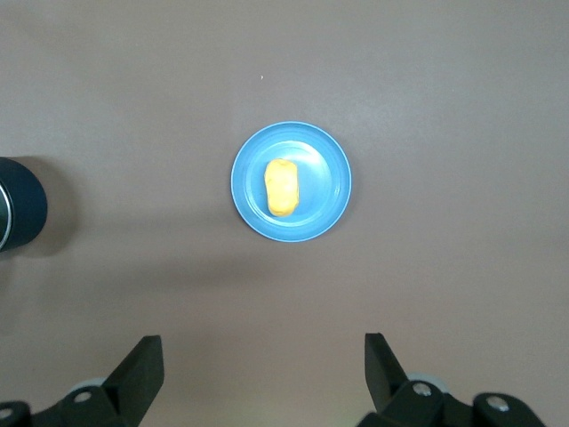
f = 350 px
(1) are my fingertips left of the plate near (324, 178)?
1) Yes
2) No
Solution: 1) Yes
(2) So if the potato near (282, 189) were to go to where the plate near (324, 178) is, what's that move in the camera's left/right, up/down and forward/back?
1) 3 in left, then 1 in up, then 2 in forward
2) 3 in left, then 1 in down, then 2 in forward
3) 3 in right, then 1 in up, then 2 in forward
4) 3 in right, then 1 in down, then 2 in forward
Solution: 3) 3 in right, then 1 in up, then 2 in forward
